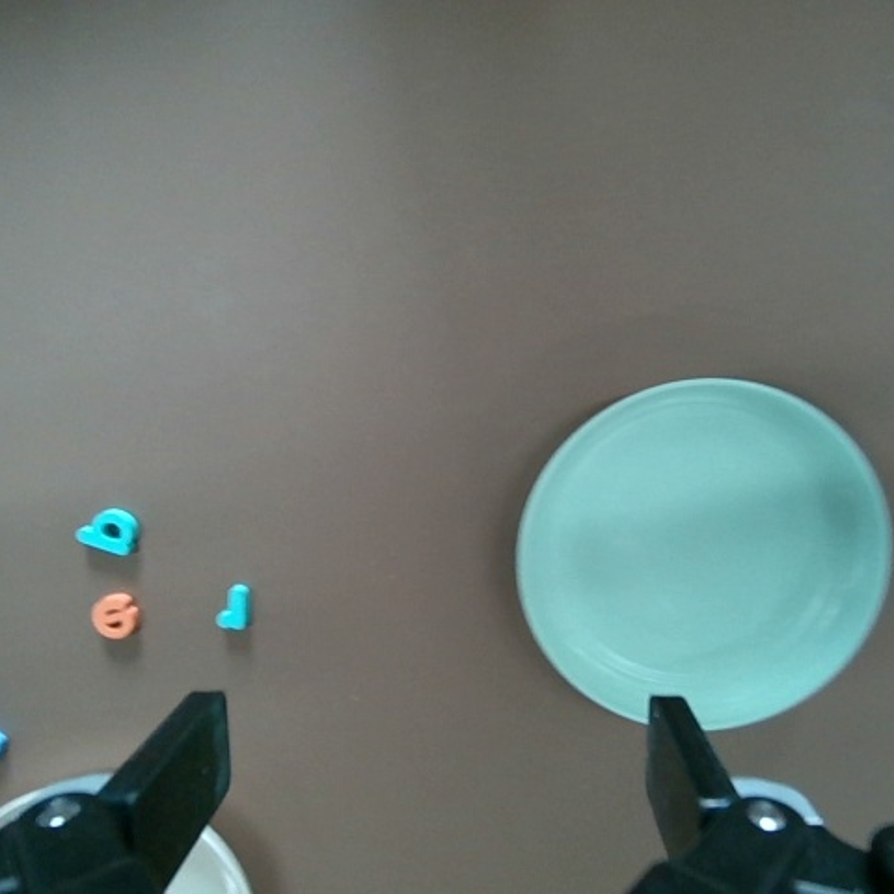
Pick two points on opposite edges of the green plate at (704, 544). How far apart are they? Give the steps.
True span ≈ 20.0 cm
Opposite edges: (518, 555), (891, 555)
Span in the image = 891 − 518 = 373 px
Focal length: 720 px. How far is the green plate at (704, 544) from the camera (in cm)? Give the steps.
Depth = focal length × true span / span in the image = 720 × 20.0 / 373 = 38.6 cm
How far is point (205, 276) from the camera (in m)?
0.405
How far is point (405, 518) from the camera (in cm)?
42.1
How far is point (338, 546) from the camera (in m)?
0.426
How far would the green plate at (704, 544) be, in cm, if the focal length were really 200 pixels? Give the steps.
Depth = focal length × true span / span in the image = 200 × 20.0 / 373 = 10.7 cm
